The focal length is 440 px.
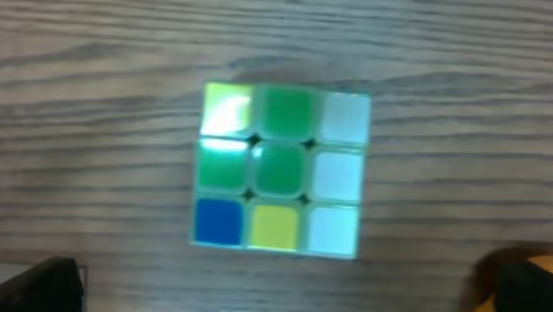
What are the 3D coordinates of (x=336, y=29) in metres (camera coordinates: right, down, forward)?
(0.027, -0.057, 0.192)

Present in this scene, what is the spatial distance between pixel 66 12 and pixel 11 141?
6.6 cm

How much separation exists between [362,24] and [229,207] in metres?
0.10

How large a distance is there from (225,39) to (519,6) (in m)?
0.13

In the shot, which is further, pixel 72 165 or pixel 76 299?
pixel 72 165

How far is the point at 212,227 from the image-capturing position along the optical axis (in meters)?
0.15

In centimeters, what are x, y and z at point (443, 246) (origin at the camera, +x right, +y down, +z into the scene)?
(7.7, 4.1, 20.3)

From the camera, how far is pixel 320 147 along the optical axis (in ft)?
0.47

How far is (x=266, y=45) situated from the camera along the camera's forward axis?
0.19m

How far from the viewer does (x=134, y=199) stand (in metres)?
0.21

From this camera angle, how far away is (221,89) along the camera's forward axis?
141mm

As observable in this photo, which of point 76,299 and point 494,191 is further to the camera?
point 494,191

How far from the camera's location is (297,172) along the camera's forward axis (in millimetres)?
143

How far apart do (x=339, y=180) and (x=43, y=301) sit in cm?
8.9

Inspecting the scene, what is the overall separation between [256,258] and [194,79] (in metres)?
0.09

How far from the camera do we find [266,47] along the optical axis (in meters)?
0.20

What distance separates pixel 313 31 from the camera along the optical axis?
19.3 centimetres

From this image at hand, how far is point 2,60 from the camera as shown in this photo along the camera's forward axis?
201mm

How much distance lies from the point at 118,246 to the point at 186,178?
4.6 centimetres

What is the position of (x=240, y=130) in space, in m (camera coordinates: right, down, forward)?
(-0.012, -0.008, 0.142)
